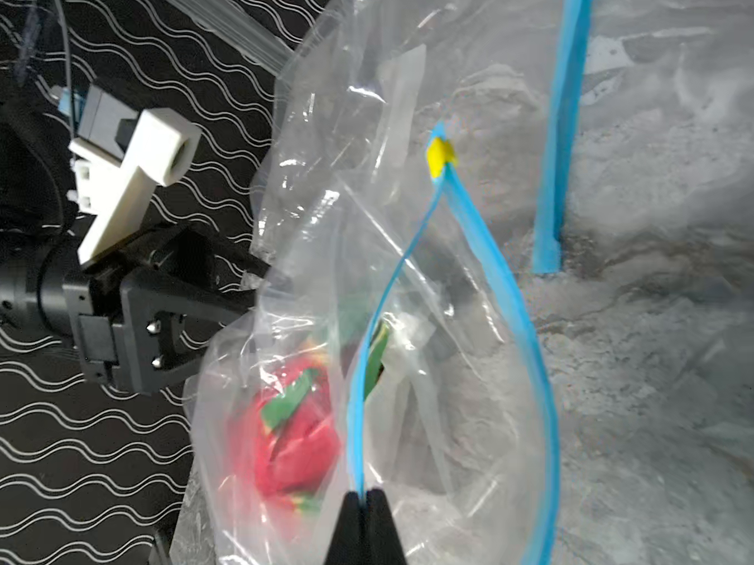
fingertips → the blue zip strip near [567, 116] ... 22.0 cm
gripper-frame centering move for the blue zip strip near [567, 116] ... right 11.1 cm, up 8.1 cm
